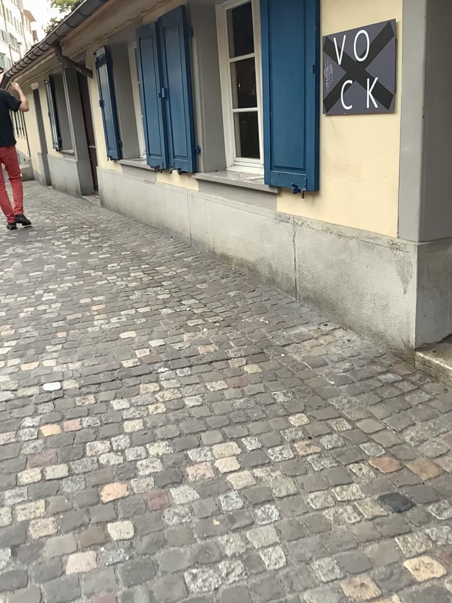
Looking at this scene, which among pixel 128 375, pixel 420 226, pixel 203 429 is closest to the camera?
pixel 203 429

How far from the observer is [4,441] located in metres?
2.58

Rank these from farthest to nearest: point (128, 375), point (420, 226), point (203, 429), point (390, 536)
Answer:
point (128, 375)
point (420, 226)
point (203, 429)
point (390, 536)

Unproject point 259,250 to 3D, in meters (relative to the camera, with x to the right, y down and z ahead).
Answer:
(0.23, -0.34, 4.33)

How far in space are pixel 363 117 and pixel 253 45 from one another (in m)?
1.24

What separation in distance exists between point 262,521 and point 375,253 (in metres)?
1.58

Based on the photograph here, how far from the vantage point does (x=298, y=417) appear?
8.75 ft

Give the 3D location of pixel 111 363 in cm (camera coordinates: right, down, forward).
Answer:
(-59, 32, 324)

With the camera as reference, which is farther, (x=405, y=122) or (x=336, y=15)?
(x=336, y=15)

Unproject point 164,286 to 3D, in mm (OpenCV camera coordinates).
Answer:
(-433, -106, 4465)

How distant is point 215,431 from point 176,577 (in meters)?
0.79

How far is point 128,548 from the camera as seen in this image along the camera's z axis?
1982 millimetres

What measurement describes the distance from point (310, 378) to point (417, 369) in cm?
49

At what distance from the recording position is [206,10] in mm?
4633

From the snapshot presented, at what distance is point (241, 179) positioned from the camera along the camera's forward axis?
4.43 m

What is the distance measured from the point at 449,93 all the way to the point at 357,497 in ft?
5.70

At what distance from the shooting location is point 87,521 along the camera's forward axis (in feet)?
6.91

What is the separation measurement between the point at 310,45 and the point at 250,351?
5.41 ft

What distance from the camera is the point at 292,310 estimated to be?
382 cm

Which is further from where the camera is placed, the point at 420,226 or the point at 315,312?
the point at 315,312

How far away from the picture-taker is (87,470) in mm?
2372

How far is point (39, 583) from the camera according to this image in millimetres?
1851
